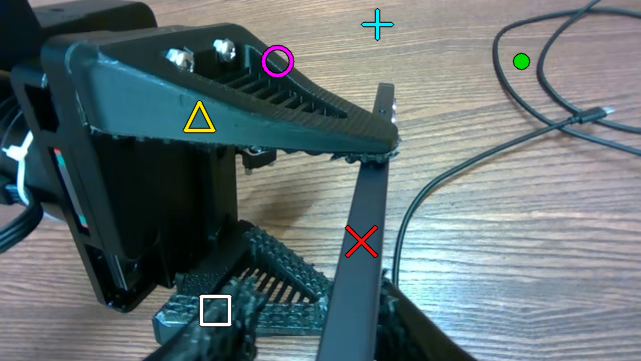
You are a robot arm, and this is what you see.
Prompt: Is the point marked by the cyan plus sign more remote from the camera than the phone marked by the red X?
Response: Yes

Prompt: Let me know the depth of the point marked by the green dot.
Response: 344 mm

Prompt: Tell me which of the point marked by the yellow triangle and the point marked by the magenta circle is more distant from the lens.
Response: The point marked by the magenta circle

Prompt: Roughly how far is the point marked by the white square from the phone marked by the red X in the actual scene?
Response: 36 mm

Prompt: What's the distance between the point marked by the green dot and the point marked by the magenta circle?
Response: 340 mm

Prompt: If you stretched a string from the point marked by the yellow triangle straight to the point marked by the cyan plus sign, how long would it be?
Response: 388 mm

